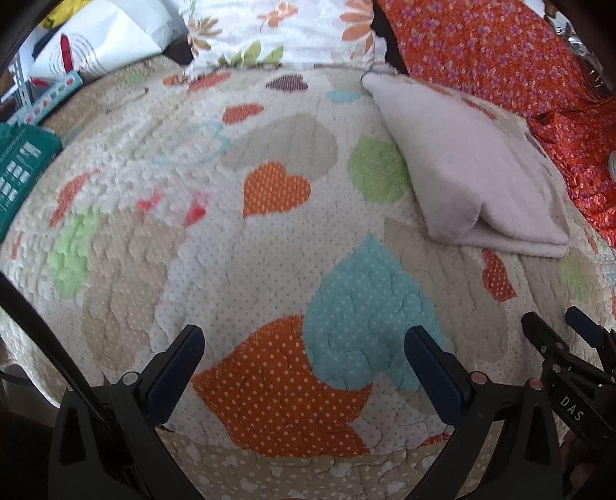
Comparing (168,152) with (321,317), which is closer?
(321,317)

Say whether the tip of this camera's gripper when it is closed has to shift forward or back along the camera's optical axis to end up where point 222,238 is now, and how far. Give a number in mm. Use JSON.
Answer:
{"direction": "forward", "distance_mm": 22}

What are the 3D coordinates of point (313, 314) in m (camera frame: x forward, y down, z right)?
(0.129, 0.032, 0.005)

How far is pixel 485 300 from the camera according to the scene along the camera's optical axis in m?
0.128

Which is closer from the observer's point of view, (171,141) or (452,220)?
(452,220)

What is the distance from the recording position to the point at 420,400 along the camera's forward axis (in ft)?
0.339

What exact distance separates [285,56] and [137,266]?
44.4 centimetres

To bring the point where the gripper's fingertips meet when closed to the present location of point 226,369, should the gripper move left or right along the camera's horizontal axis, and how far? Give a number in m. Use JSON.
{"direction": "left", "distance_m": 0.042}

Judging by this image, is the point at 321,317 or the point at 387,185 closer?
the point at 321,317

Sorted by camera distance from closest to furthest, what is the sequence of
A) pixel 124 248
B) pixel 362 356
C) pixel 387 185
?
pixel 362 356
pixel 124 248
pixel 387 185

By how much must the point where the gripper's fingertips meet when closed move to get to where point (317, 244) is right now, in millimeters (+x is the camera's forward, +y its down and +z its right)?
(21, -43, 8)

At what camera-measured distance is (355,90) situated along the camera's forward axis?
0.292m

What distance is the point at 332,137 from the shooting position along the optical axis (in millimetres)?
220

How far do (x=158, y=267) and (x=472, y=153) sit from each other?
0.258 m

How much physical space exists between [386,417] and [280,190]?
0.170 m

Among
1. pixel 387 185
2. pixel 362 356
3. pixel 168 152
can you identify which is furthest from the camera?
pixel 168 152

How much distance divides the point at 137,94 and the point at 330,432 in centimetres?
62.6

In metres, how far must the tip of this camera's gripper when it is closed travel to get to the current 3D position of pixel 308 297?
0.013

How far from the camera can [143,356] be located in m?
0.110

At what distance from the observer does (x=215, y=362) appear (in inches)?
4.50

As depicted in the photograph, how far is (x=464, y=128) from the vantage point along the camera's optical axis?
0.163m

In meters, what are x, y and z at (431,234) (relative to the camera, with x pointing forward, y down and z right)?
(0.149, -0.016, 0.089)

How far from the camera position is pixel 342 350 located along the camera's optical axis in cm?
11.9

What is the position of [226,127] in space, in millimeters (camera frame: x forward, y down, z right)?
(241, -156, -94)

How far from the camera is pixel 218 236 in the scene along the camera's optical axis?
15.3cm

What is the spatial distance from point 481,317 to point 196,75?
560 millimetres

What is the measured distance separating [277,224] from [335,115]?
182 millimetres
